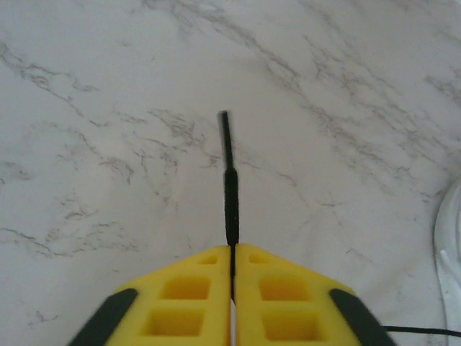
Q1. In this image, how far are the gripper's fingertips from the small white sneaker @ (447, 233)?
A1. 0.255 meters

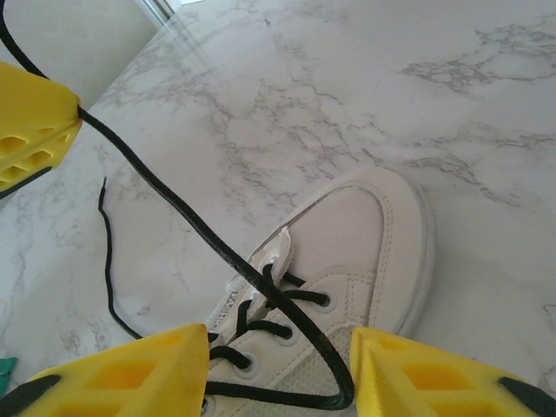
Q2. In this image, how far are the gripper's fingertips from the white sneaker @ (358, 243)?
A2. 0.068 meters

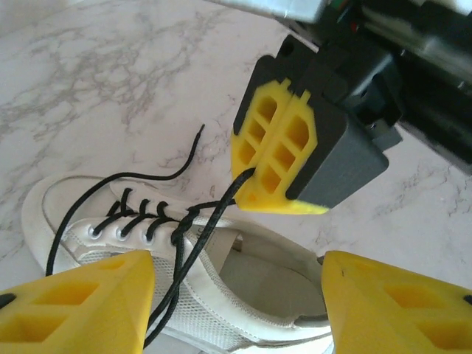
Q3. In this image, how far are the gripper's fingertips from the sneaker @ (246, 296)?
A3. 0.075 meters

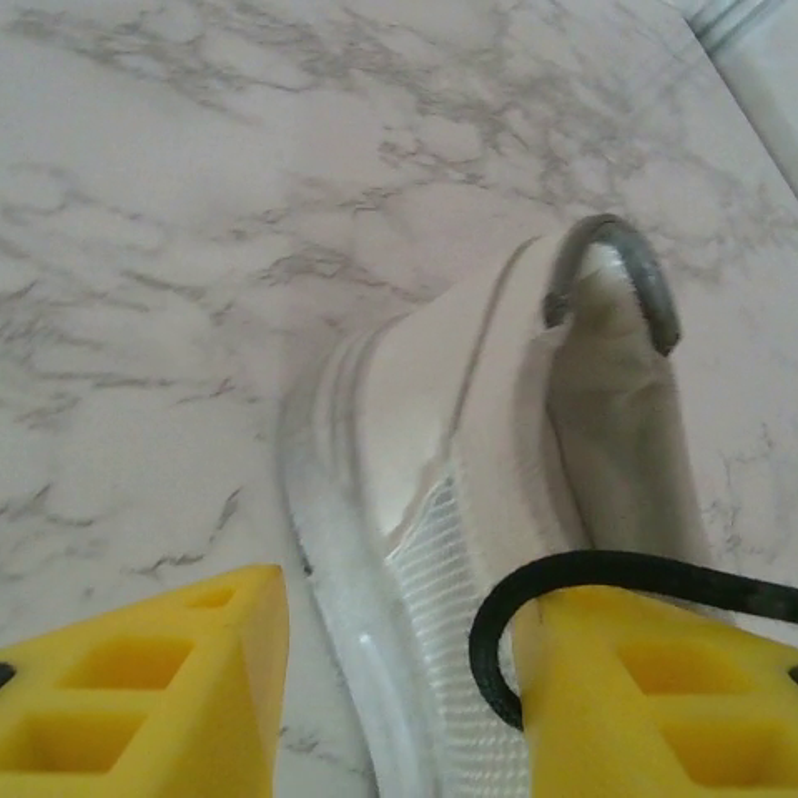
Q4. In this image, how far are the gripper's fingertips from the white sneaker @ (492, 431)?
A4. 0.031 meters

